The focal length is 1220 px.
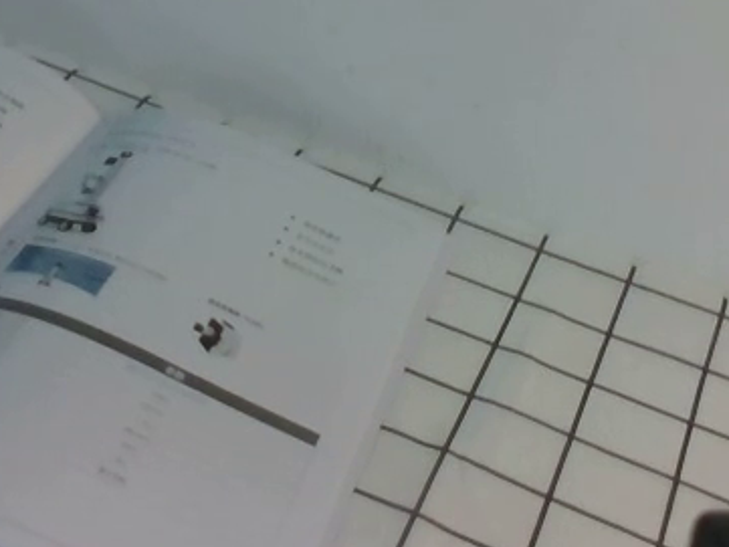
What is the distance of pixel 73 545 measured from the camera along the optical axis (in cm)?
46.6

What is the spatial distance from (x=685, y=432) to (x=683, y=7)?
199mm

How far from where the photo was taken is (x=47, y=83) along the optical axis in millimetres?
680

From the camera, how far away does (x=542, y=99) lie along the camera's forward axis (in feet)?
2.074

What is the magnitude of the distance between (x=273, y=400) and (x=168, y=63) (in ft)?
0.822

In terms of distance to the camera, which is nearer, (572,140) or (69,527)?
(69,527)

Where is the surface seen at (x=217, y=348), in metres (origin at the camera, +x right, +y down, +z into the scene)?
(-0.068, 0.034, 0.557)

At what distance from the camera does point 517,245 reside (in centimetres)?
67.7

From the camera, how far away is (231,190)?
64.5 centimetres

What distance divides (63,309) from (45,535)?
4.71 inches

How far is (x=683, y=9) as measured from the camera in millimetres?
571

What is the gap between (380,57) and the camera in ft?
2.141

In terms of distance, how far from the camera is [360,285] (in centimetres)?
62.2

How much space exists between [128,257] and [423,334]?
15.0 centimetres

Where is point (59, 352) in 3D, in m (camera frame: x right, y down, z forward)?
(-0.134, 0.035, 0.530)

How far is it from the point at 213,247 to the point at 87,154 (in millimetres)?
105

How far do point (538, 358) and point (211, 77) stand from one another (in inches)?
9.81

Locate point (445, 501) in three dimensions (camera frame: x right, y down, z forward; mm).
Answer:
(35, 99, 535)

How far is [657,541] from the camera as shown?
21.33 inches
